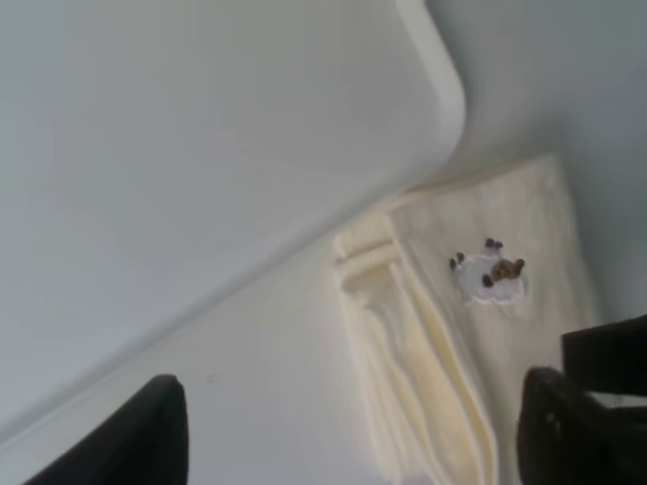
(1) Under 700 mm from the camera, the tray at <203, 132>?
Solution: Yes.
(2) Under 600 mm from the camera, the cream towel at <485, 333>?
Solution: Yes.
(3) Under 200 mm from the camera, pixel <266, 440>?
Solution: No.
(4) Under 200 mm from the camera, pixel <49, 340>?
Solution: No.
